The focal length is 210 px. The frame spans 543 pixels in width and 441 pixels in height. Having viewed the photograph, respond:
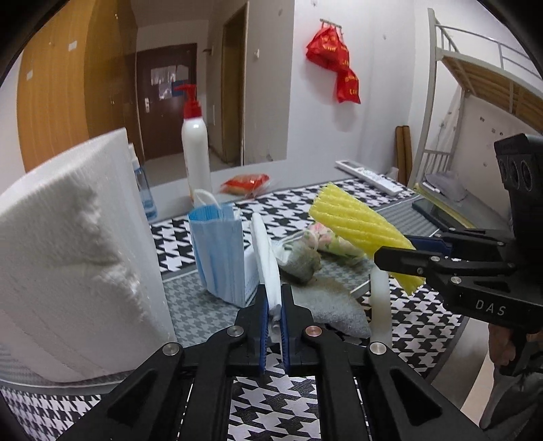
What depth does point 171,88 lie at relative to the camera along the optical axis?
249.1cm

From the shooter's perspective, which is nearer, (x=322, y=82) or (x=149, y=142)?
(x=322, y=82)

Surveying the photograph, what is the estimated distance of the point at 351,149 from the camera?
160.5 centimetres

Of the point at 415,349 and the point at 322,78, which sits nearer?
the point at 415,349

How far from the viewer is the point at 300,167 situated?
0.497m

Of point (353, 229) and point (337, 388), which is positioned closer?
point (337, 388)

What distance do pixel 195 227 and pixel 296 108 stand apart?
1.350 m

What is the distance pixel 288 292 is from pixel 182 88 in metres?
0.285

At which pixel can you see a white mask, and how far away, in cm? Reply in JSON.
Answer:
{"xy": [267, 267], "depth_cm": 12.7}

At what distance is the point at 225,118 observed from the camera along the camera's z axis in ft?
7.715

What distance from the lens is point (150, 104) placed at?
8.125 ft

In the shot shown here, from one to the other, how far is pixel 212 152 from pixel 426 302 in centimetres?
345.7

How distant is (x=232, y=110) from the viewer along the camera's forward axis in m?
2.298

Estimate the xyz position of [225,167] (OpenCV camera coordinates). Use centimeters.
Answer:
(-61.8, -88.8, 256.6)

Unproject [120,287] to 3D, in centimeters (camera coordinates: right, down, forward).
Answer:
(-7.8, 2.6, 8.4)

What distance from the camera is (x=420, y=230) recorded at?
1.001ft

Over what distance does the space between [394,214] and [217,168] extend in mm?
2535

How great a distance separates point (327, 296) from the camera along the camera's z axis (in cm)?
16.3
